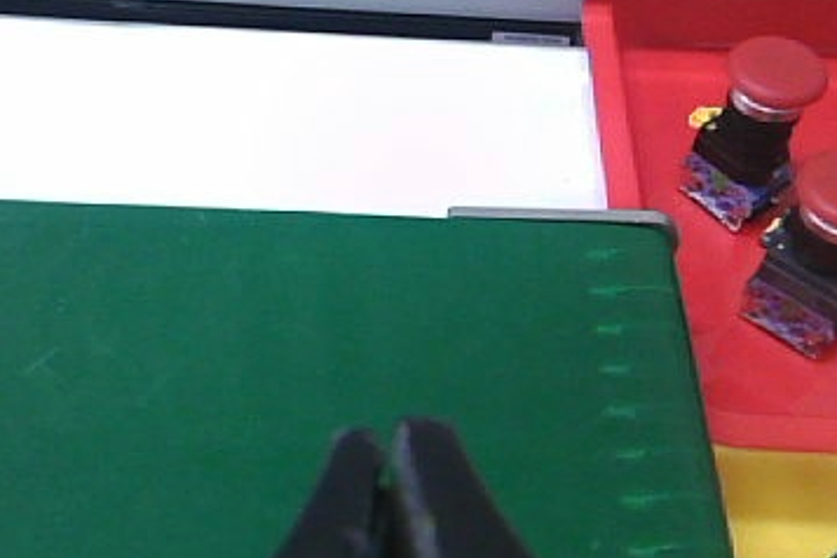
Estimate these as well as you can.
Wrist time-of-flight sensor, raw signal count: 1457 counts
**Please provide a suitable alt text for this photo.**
A robot gripper is positioned above a green surface, beside a red container holding two button-like components.

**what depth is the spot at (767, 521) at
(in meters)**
Roughly 0.392 meters from the viewpoint.

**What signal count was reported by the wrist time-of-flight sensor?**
1457 counts

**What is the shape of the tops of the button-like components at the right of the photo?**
Round, like mushroom caps

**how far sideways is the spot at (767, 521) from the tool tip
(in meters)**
About 0.125 meters right, I think.

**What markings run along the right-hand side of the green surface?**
A column of short, lighter green streaks

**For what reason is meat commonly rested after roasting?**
Resting allows the juices to redistribute, so that the meat remains moist when it is carved.

